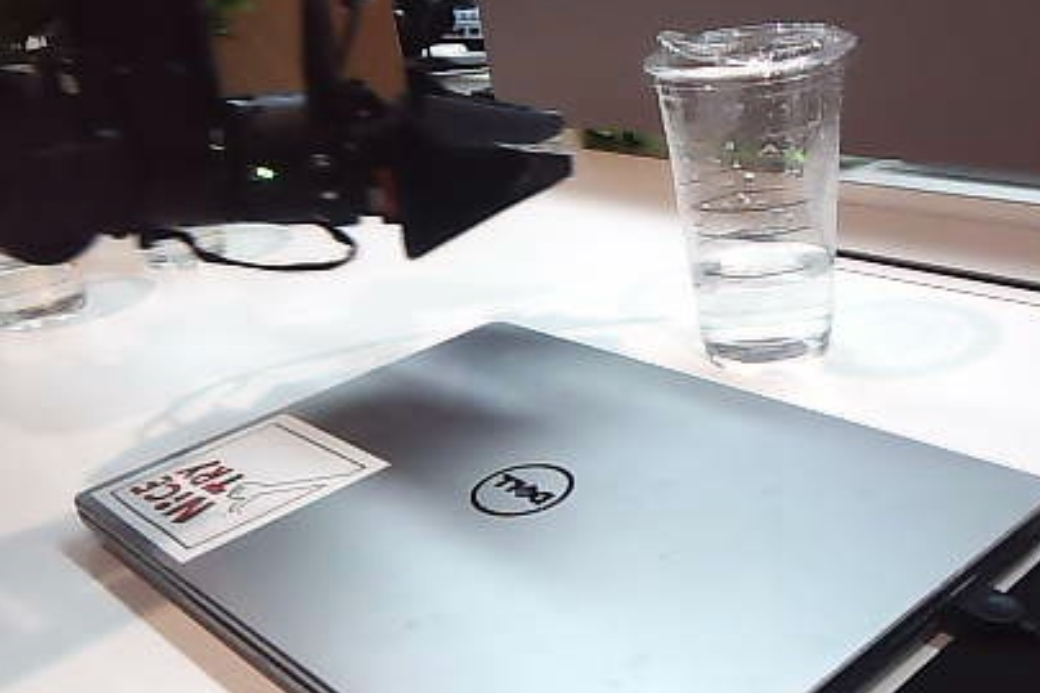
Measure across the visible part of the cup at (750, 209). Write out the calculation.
True span: about 15.3 cm
Opposite edges: (750, 27), (750, 361)
Span in the image = 361 - 27 = 334 px
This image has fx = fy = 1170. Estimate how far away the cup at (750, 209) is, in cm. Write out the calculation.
Distance from the camera = focal length * true span / span in the image = 1170 * 15.3 / 334 = 53.6 cm
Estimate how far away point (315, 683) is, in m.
0.362
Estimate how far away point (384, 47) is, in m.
1.148
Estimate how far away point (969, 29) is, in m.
0.707
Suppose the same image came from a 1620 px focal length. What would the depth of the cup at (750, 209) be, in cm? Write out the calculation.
Distance from the camera = focal length * true span / span in the image = 1620 * 15.3 / 334 = 74.2 cm
